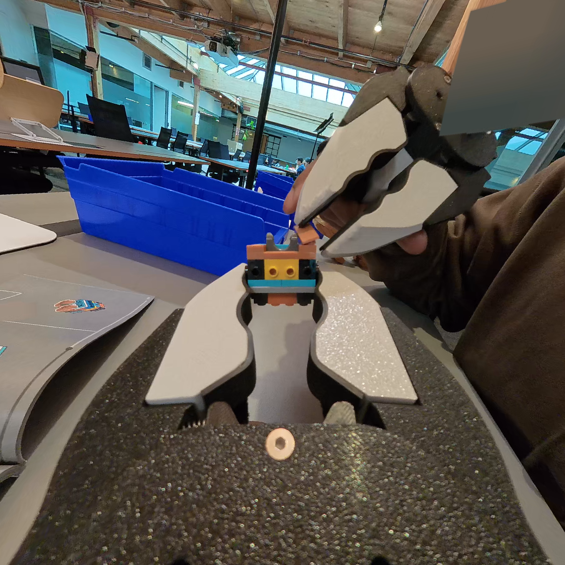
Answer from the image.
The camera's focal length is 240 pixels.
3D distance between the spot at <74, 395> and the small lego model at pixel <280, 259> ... 17 cm
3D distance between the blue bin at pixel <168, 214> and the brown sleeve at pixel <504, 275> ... 40 cm
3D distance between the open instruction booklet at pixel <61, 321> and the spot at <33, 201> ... 39 cm
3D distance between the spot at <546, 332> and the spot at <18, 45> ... 887 cm
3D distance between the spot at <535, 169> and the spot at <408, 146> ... 340 cm
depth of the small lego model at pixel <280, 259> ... 11 cm
